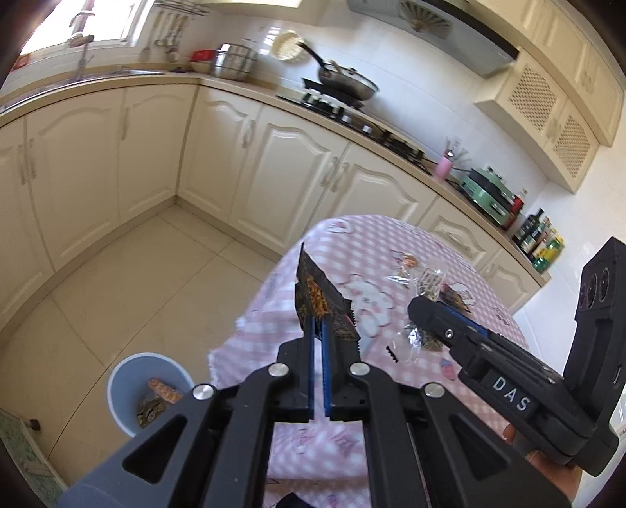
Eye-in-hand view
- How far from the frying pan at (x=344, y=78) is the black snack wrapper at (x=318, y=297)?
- 116.0 centimetres
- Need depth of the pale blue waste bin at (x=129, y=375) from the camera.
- 45.7 centimetres
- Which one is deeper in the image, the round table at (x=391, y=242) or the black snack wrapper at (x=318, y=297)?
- the round table
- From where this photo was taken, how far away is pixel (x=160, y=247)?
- 105.0 centimetres
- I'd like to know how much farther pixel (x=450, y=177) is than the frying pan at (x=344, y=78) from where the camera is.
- 35.0 centimetres
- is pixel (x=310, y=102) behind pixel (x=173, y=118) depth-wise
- yes
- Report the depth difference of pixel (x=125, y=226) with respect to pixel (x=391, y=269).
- 60.1 centimetres
